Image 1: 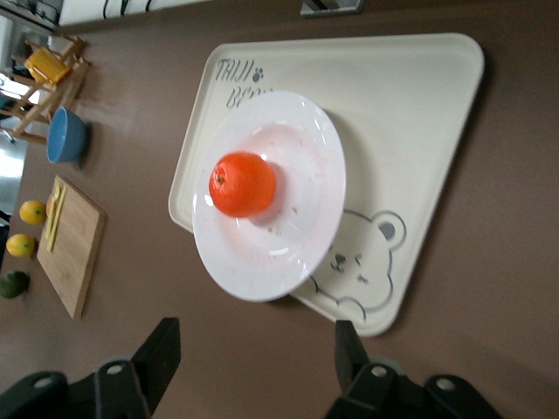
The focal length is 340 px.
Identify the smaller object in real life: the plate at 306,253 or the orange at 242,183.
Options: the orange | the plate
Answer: the orange
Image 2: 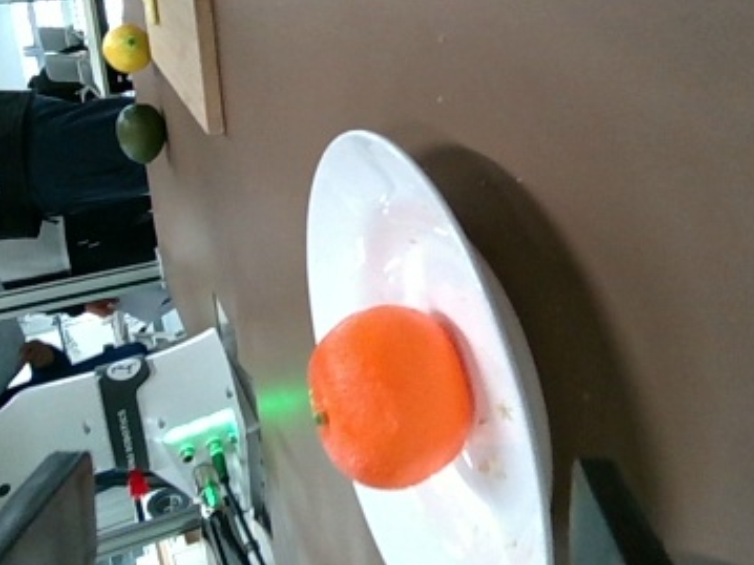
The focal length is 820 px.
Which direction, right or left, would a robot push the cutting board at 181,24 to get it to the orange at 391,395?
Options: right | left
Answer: right
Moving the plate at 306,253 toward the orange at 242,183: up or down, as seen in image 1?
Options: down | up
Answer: up
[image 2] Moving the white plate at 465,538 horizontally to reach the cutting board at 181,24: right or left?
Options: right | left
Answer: left
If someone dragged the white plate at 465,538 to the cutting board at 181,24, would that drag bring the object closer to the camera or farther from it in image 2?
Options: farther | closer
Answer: farther
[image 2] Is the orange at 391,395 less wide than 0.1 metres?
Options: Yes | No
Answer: Yes
